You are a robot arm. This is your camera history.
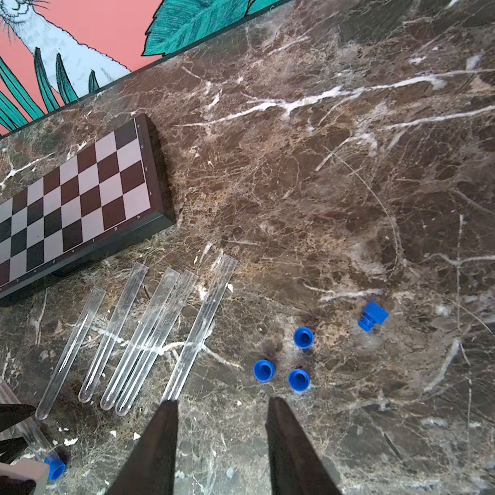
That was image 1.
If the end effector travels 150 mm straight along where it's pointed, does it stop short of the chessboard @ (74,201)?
yes
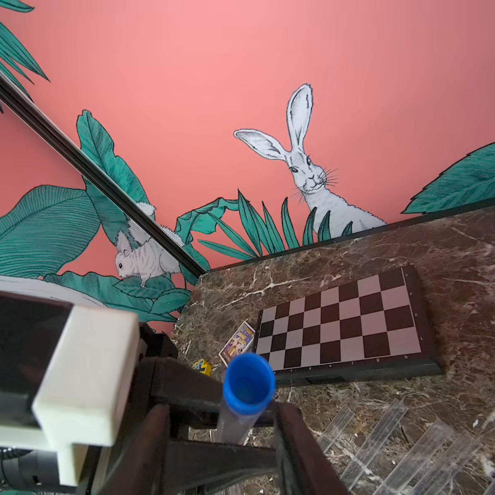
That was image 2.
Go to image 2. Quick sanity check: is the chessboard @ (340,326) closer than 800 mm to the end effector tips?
yes
